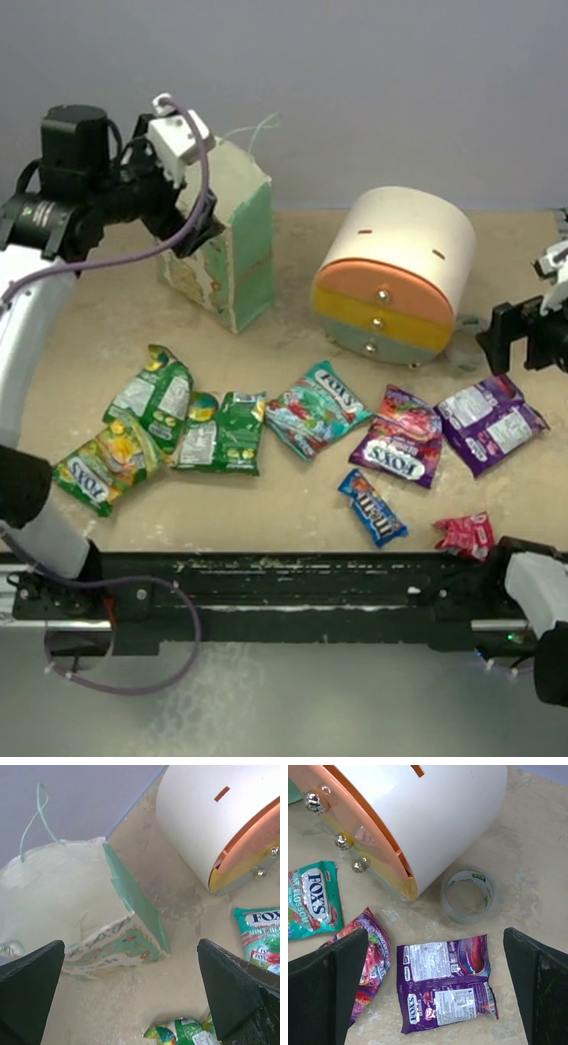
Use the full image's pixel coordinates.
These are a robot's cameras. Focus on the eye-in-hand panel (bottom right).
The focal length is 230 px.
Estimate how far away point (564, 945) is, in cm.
41.3
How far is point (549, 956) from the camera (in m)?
0.094
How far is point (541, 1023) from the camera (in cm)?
9.6
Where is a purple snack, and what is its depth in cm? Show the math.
Position in the image: (445, 994)
Edges: (397, 990), (488, 977)
Size in the image = √((488 − 397)² + (990 − 977)²) = 92 px
Real size ≈ 14.6 cm
Distance from the camera = focal length × real size / size in the image = 230 × 14.6 / 92 = 36.5 cm
